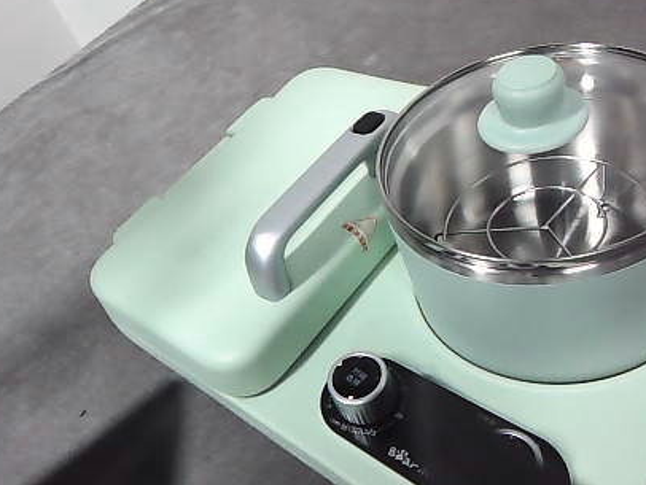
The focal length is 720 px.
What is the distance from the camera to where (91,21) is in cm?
138.3

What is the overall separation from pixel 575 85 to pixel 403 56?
367mm

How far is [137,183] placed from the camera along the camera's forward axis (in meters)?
0.711

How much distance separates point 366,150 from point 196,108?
15.78 inches

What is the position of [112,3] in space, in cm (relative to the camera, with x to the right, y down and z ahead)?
(-39.0, -44.3, 131.2)

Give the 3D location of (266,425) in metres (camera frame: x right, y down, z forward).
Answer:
(-0.032, 0.102, 0.402)

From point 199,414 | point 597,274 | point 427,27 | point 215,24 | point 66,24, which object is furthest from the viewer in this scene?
point 66,24

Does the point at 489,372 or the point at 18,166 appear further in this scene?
the point at 18,166

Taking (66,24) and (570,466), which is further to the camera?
(66,24)

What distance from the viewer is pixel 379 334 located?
41.9 centimetres

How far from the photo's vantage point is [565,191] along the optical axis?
37.6cm

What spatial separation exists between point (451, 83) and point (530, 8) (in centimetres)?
37.5

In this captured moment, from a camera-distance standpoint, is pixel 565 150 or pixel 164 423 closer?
pixel 164 423

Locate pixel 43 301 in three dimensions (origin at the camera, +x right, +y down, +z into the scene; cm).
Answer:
(-24.6, 5.2, 62.5)

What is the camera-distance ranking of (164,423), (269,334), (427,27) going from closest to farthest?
(164,423), (269,334), (427,27)

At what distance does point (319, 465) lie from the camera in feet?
1.245

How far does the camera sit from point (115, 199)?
0.702 m

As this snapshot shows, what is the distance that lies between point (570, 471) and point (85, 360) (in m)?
0.373

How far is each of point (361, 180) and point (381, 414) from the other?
14.0 cm

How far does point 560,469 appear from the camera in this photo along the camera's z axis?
1.096 ft

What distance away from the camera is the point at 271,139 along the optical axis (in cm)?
53.7

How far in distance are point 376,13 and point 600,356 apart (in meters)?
0.558

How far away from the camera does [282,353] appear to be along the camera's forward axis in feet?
1.340
